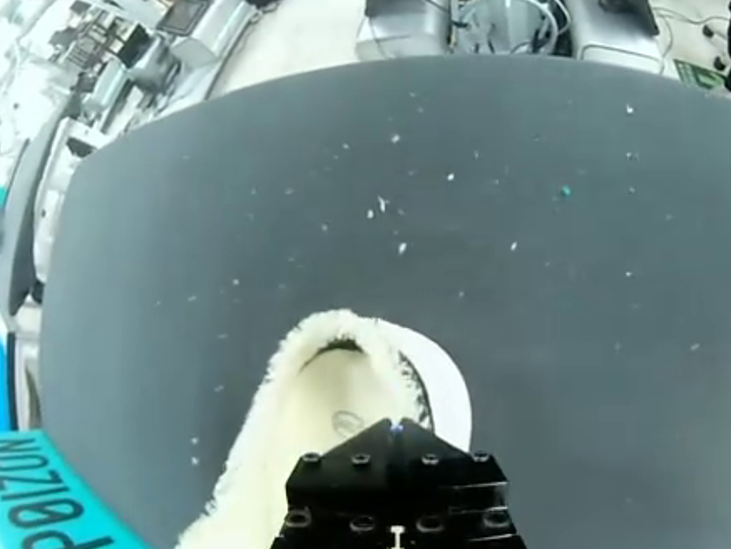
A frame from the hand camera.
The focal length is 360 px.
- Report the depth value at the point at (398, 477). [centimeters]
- Approximately 7.7 cm.
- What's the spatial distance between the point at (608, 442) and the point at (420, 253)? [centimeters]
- Approximately 11.9 cm.
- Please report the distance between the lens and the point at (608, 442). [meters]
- Approximately 0.109 m.
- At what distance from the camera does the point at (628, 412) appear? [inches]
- Approximately 4.3 in.
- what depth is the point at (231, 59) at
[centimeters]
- Approximately 153.2 cm.
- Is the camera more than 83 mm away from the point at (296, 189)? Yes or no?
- Yes.
